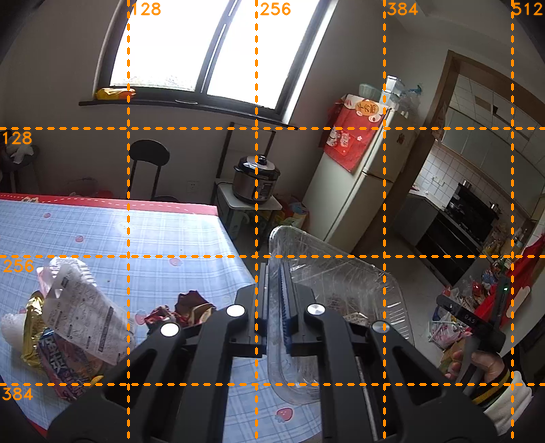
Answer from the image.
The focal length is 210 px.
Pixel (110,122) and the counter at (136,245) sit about 102.7 centimeters from each other.
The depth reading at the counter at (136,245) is 42.2 centimeters.
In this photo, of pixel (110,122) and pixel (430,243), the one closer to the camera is pixel (110,122).
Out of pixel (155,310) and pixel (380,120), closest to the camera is pixel (155,310).
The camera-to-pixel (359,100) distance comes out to 131.8 centimeters.
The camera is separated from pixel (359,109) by 133.1 centimeters.
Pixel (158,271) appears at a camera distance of 39.4 centimeters.
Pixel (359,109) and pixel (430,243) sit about 234.8 centimeters from each other.
